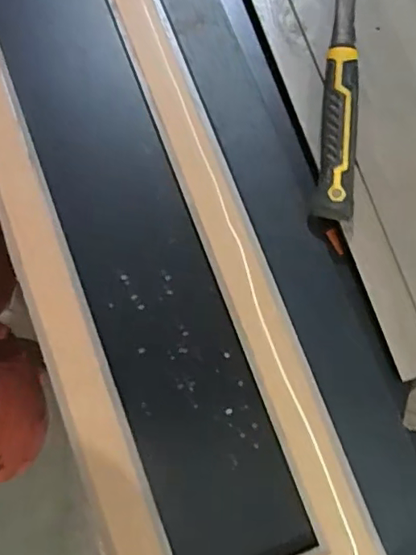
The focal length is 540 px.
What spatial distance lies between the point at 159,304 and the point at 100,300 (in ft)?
0.161

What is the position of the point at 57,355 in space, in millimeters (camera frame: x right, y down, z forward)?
(-117, 61, 441)

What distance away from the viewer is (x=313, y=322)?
0.458 m

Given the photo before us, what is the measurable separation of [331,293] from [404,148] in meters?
0.138

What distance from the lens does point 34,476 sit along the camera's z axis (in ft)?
4.150

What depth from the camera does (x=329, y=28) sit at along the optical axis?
461 mm

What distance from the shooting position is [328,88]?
0.441 meters

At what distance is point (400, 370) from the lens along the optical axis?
0.432m

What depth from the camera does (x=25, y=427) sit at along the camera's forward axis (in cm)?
76.1

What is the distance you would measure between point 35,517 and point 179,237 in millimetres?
1002

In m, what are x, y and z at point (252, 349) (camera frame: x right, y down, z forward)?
(0.038, 0.058, 0.444)

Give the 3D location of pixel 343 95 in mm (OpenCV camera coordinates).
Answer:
(113, -151, 431)

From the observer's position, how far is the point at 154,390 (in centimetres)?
44.7

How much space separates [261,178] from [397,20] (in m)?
0.188

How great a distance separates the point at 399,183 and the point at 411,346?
136 millimetres

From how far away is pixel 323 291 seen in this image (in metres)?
0.459

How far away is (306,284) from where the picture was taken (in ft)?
1.515

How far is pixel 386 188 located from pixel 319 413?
0.193 meters

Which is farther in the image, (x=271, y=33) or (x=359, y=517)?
(x=271, y=33)
